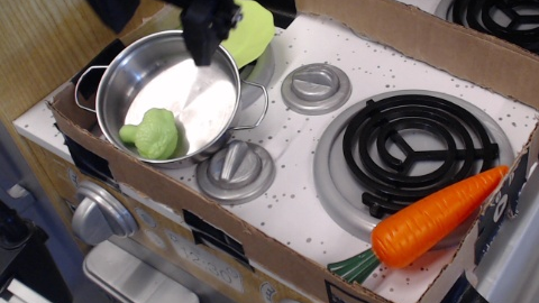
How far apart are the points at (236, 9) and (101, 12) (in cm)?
8.4
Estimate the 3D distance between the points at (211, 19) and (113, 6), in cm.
7.0
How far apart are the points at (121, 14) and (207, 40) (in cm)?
6.9
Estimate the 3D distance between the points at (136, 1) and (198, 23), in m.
0.079
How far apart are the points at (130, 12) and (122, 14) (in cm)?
0.8
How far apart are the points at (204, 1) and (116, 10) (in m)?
0.074
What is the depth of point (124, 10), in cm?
38.4
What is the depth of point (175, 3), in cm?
34.7
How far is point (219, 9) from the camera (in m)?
0.339
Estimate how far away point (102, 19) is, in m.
0.377
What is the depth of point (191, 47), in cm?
36.0
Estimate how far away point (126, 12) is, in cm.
38.7
